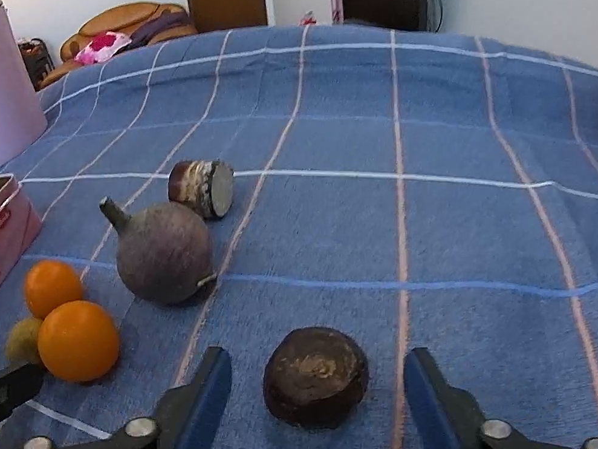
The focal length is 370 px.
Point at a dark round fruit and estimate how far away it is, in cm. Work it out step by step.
Position in the image: (315, 377)
Endpoints: (265, 365), (366, 389)
Span in the image = √((366 − 265)² + (389 − 365)²) = 104 px
Actual span ≈ 3.5 cm
Distance from the camera = focal length × actual span ÷ span in the image = 370 × 3.5 ÷ 104 = 12.5 cm
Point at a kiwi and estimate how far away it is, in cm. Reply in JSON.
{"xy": [24, 339], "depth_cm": 13.0}
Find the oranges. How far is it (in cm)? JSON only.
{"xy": [78, 341], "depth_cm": 12.5}
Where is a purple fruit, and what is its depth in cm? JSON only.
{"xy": [164, 252], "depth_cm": 14.6}
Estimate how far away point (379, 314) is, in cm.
15.6
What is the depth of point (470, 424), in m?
0.075
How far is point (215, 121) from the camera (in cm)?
31.1
